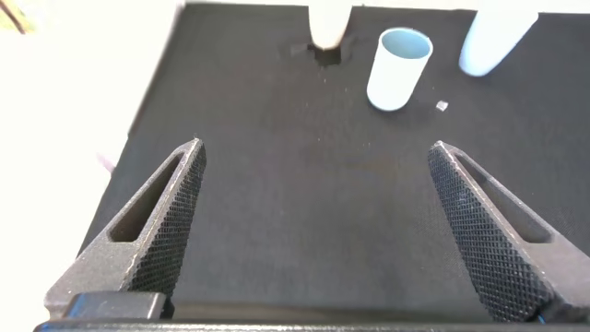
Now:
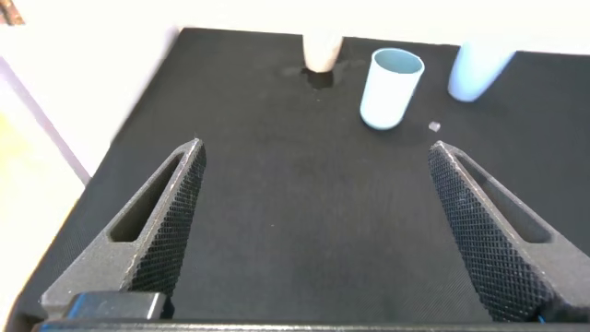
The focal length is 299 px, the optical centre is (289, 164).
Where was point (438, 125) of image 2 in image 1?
[445, 105]
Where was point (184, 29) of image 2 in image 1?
[189, 4]
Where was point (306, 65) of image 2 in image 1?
[313, 42]
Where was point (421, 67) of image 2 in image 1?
[429, 50]
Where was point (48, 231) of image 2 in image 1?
[81, 219]
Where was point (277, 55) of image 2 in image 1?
[284, 30]
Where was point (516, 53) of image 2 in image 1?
[538, 16]
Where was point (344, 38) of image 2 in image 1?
[353, 8]
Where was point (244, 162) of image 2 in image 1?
[253, 150]
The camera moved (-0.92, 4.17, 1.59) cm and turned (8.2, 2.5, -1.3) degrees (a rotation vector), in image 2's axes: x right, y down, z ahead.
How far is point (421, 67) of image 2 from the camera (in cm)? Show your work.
Same point in image 1: (429, 50)
Lens distortion: small
With the camera's turn undone = (429, 50) rotated by (-8.2, -2.5, 1.3) degrees = (410, 101)
Disparity in y = 101 - 67 = 34 px
Pixels from centre = 101 - 164 = -63 px
Depth = (focal length · move down - pixels from centre · move ahead) / disparity = (299 · 4.17 - (-63) · 1.59) / 34 = (1246.83 - (-100.17)) / 34 = 1347 / 34 = 39.6 cm
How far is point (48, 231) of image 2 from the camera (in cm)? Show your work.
Same point in image 1: (81, 219)
Lens distortion: small
With the camera's turn undone = (81, 219) rotated by (-8.2, -2.5, 1.3) degrees = (51, 262)
Disparity in y = 262 - 231 = 31 px
Pixels from centre = 262 - 164 = 98 px
Depth = (focal length · move down - pixels from centre · move ahead) / disparity = (299 · 4.17 - 98 · 1.59) / 31 = (1246.83 - 155.82) / 31 = 1091.01 / 31 = 35.2 cm
